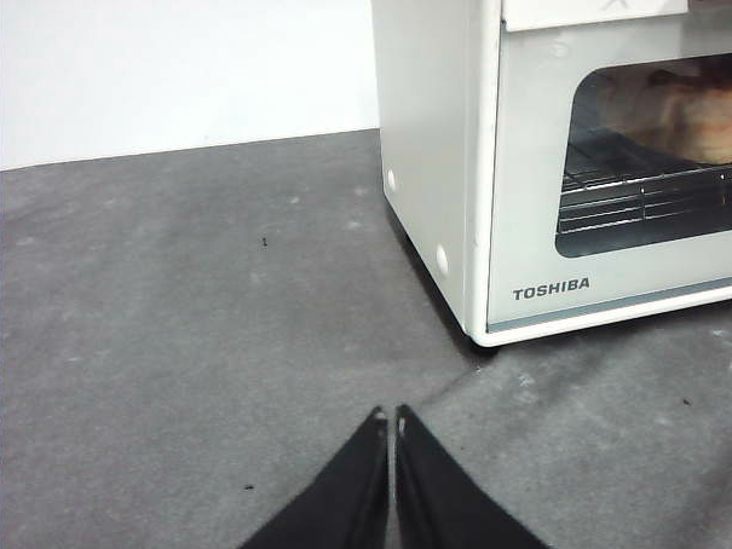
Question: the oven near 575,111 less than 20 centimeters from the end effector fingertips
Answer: yes

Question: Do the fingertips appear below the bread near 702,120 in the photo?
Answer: Yes.

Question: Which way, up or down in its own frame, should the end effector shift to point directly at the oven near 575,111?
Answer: It's up.

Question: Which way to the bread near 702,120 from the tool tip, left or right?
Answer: Right, judging by the image.

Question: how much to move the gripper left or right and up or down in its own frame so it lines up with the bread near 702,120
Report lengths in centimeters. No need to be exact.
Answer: Move 16 centimeters right and 5 centimeters up.

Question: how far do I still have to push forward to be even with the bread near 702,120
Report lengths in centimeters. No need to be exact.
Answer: Approximately 19 centimeters.

